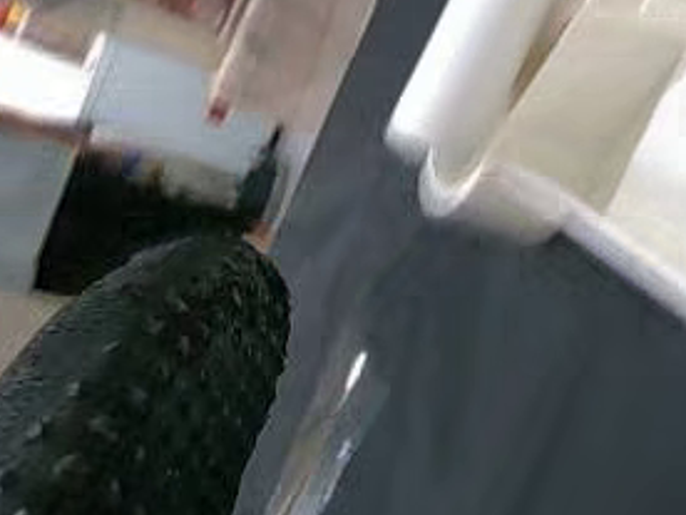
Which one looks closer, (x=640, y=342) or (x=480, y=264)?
(x=640, y=342)

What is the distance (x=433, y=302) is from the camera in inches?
12.39

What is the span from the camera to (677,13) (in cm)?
21.6

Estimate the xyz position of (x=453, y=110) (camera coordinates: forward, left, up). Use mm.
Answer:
(263, -29, 38)

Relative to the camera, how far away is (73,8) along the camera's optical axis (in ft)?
3.378

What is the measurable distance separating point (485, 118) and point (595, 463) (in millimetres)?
95

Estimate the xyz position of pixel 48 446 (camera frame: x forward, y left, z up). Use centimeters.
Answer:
(7.0, 1.8, -1.2)

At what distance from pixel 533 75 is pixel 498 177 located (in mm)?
32

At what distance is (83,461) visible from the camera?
0.230 ft

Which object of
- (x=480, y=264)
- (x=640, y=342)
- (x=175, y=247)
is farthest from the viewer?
(x=480, y=264)

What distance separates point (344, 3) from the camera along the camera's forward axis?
1023 mm

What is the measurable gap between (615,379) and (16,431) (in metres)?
0.163

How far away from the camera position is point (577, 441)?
22.1cm

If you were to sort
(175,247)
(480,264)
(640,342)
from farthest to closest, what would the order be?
(480,264) > (640,342) > (175,247)

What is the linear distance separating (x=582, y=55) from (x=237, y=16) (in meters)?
0.851

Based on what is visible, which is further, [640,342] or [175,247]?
[640,342]

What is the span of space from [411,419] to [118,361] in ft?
0.763

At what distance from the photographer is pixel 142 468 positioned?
0.244 ft

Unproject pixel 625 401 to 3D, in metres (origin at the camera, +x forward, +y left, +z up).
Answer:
(0.209, -0.059, -0.030)

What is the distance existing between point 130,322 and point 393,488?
0.755ft

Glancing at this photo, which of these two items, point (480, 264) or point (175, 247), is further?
point (480, 264)

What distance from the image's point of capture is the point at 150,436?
76 millimetres

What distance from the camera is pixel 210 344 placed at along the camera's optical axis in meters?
0.086
